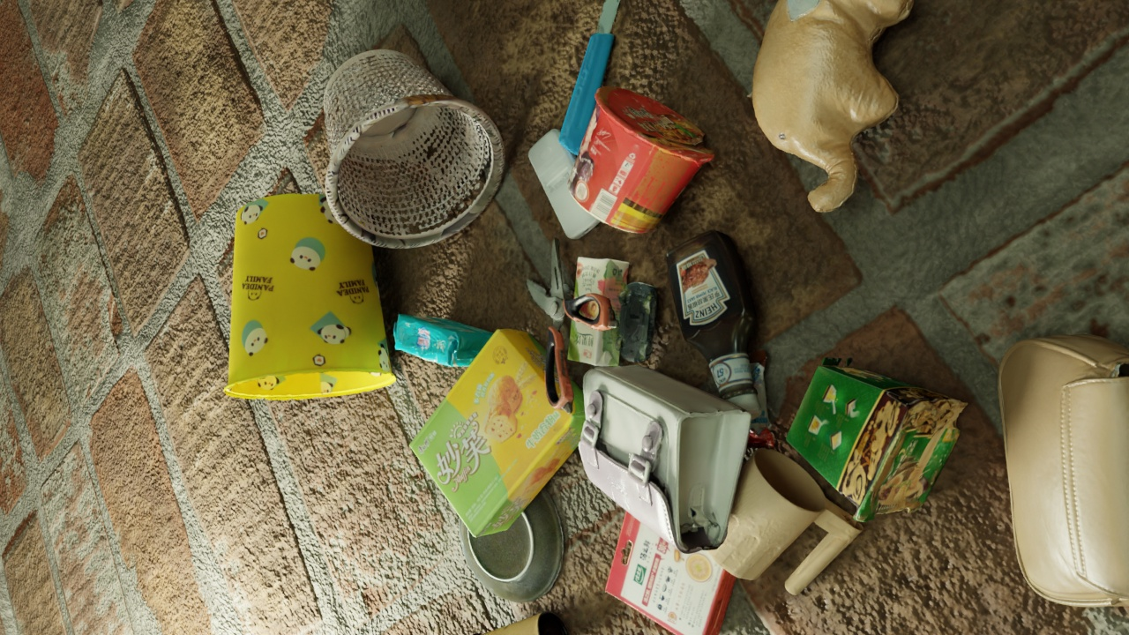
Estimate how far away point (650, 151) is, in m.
0.807
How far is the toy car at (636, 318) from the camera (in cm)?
91.2
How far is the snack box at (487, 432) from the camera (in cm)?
100.1
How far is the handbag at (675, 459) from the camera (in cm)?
82.8
